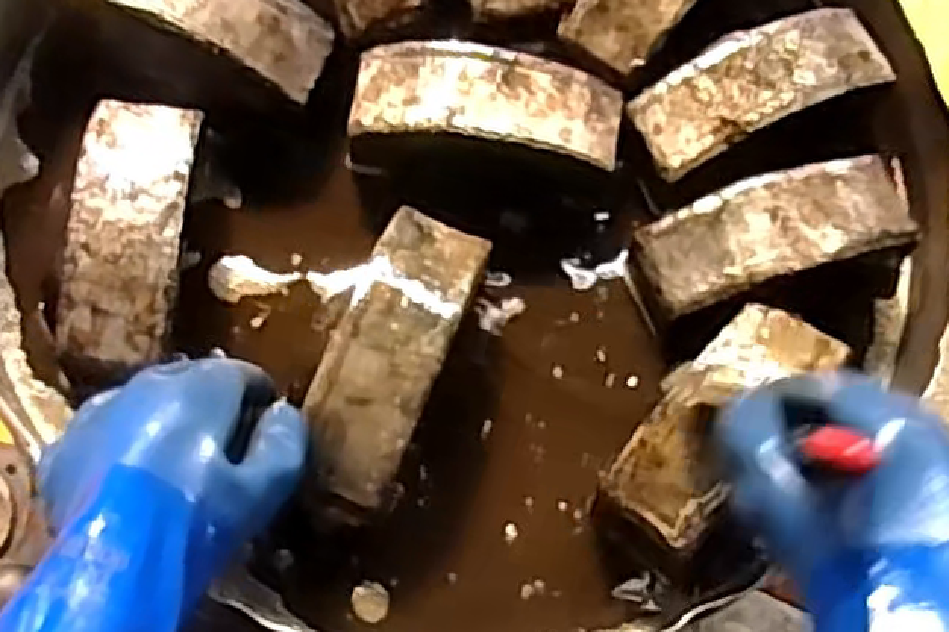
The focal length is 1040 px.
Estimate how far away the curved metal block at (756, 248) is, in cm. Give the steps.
Edge pixels: (639, 274), (903, 187)
Real size ~ 16.7 cm
Apparent size = sqrt((903 - 639)**2 + (274 - 187)**2) = 278 px
Distance from the camera = focal length * real size / apparent size = 1040 * 16.7 / 278 = 62.5 cm
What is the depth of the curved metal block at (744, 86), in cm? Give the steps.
Edge pixels: (641, 136), (869, 32)
Real size ~ 15.5 cm
Apparent size = sqrt((869 - 641)**2 + (136 - 32)**2) = 251 px
Distance from the camera = focal length * real size / apparent size = 1040 * 15.5 / 251 = 64.2 cm
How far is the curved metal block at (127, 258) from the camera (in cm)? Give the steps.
Edge pixels: (142, 104), (103, 383)
Real size ~ 15.8 cm
Apparent size = sqrt((142 - 103)**2 + (383 - 104)**2) = 282 px
Distance from the camera = focal length * real size / apparent size = 1040 * 15.8 / 282 = 58.3 cm
